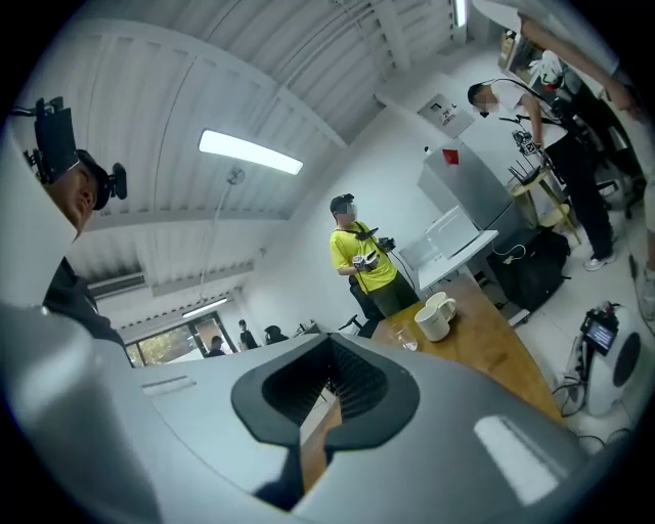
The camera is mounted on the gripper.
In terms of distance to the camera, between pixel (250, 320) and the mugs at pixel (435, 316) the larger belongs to pixel (250, 320).
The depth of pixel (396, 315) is 0.87 meters.
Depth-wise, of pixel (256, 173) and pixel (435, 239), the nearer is pixel (435, 239).
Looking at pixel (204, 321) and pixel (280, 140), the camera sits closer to pixel (280, 140).
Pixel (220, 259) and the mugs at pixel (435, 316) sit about 3.57 meters from each other.
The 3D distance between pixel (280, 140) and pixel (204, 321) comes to 4.96 meters.
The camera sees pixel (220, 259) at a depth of 2.83 meters.
